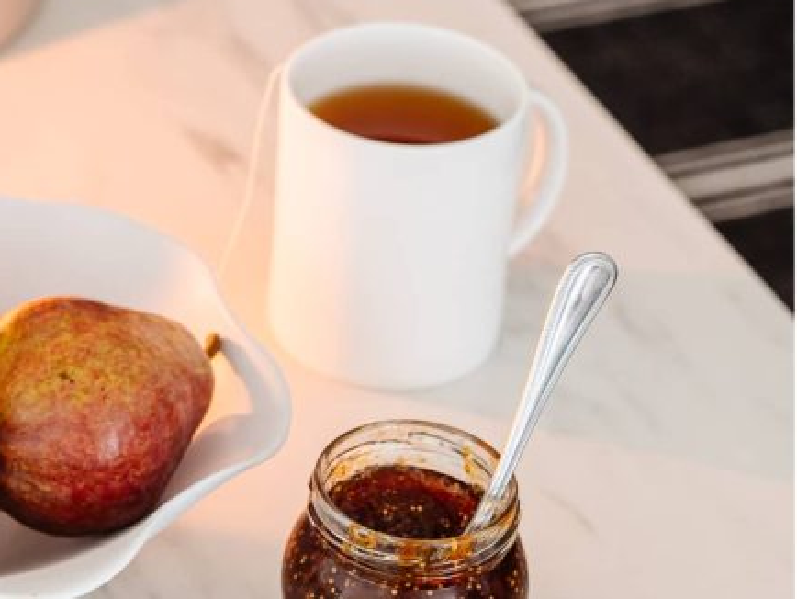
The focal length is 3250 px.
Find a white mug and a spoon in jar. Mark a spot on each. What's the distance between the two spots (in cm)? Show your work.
White mug: pixel (403, 208), depth ≈ 97.3 cm
Spoon in jar: pixel (550, 362), depth ≈ 89.6 cm
Difference across the image ≈ 5.3 cm
Depth difference = 97.3 - 89.6 = 7.7 cm
Total distance = √(difference across the image² + depth difference²) = √(5.3² + 7.7²) = 9.3 cm
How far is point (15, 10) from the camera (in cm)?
114.7
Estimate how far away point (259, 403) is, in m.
0.932
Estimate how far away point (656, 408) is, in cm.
100.8
